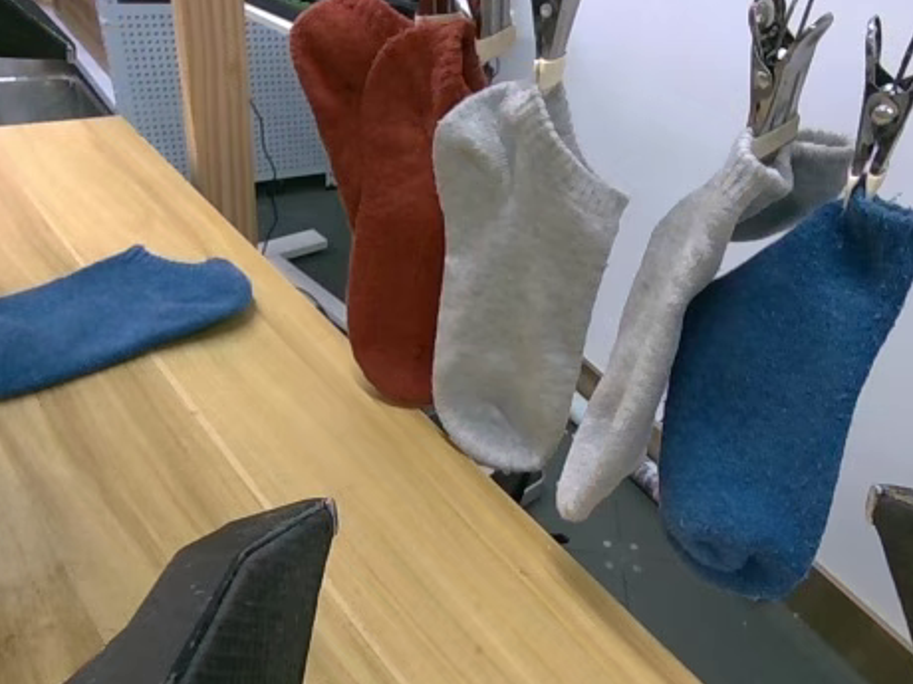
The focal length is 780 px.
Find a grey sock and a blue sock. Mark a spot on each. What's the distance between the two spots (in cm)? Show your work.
Grey sock: pixel (532, 219), depth: about 35.4 cm
Blue sock: pixel (784, 338), depth: about 28.6 cm
Gap in the image plane: about 11.3 cm
Depth gap = 35.4 - 28.6 = 6.8 cm
Distance = sqrt(gap in the image plane^2 + depth gap^2) = sqrt(11.3^2 + 6.8^2) = 13.2 cm
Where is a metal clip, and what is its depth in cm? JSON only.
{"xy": [781, 52], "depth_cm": 25.4}
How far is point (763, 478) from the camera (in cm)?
30.1
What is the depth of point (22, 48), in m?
0.242
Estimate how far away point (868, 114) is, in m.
0.252
